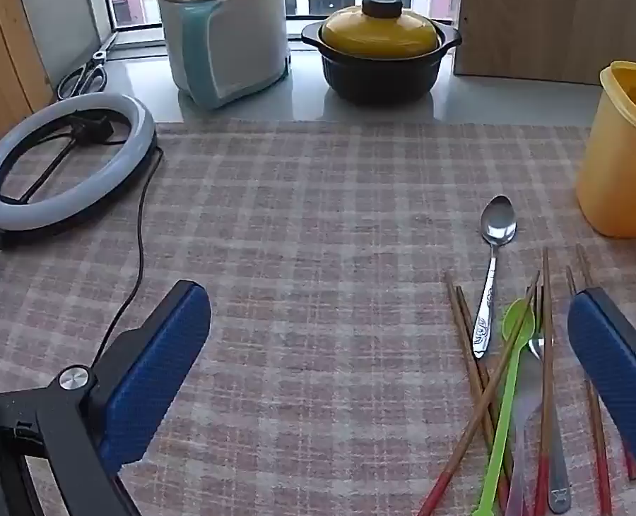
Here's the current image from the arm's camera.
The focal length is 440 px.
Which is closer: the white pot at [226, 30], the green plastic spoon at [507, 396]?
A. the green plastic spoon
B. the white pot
A
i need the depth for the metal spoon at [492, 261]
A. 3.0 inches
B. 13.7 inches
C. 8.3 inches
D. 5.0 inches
B
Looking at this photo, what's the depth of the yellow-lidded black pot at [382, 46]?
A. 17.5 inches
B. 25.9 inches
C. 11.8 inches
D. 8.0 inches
A
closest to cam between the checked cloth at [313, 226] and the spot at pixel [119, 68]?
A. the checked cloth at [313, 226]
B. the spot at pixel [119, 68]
A
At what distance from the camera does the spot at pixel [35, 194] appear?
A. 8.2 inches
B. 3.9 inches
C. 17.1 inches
C
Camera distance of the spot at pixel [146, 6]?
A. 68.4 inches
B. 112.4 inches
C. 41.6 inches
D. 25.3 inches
D
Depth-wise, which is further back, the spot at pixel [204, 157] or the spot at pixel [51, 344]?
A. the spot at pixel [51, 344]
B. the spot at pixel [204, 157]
B
